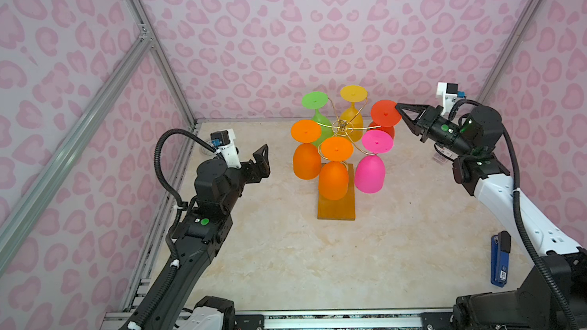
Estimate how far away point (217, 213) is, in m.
0.588
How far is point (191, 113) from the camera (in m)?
1.226
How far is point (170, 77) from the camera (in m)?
1.067
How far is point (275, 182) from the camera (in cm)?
104.0
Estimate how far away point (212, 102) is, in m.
1.199
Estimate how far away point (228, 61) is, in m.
1.053
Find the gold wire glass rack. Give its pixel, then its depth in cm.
(327, 209), 94.7 cm
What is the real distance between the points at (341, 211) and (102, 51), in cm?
80.9
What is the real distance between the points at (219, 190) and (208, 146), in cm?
10.4
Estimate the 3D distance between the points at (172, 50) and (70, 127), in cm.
45.2
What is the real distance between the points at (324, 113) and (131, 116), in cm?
69.5
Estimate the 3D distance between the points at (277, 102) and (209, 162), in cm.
65.3
